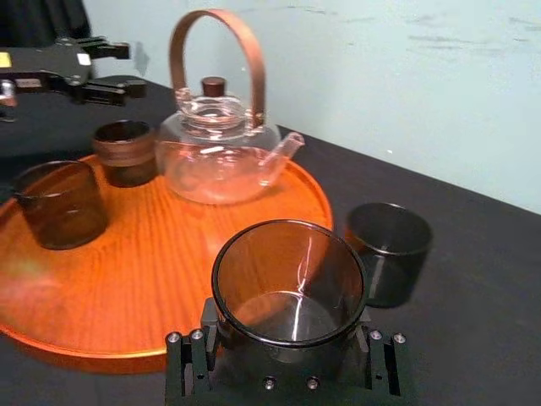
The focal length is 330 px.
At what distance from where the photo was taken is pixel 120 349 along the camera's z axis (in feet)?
0.740

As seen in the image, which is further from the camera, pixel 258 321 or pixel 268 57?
pixel 268 57

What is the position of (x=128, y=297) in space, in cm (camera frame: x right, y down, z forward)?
(-11.4, 7.1, 26.2)

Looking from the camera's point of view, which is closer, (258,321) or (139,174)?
(258,321)

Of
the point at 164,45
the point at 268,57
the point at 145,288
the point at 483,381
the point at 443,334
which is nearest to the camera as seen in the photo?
the point at 483,381

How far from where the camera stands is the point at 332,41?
0.462 meters

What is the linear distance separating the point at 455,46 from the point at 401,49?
0.198 feet

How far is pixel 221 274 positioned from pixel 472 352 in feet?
0.632

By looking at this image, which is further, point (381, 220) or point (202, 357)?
point (381, 220)

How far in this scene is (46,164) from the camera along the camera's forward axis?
1.027 ft

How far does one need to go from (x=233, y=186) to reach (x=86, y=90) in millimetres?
185

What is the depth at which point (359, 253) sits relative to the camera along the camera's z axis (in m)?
0.248

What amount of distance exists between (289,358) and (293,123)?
475mm

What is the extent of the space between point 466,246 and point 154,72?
2.458 feet

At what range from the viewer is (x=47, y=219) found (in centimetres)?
28.0

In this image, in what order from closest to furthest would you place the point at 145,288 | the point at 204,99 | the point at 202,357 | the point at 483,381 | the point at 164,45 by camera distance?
the point at 202,357 < the point at 483,381 < the point at 145,288 < the point at 204,99 < the point at 164,45

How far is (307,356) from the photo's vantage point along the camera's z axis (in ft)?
0.471

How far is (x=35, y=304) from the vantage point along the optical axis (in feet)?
0.829

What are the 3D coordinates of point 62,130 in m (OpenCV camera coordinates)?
(-0.345, -0.128, 0.543)

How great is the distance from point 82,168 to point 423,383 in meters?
0.337

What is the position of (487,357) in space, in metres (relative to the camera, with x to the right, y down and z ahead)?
(0.150, 0.104, 0.229)

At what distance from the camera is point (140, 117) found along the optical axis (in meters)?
0.596

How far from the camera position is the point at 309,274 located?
0.191 metres
